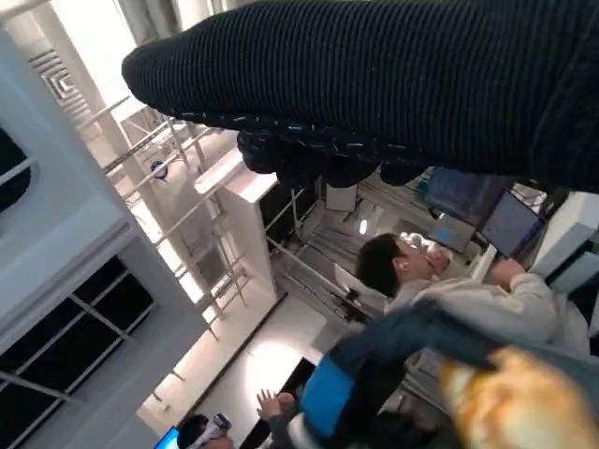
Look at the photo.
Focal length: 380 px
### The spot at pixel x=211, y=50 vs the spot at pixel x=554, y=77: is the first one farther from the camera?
Yes

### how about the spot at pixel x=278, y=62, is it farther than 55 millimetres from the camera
Yes

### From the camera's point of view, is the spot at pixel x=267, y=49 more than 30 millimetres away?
Yes

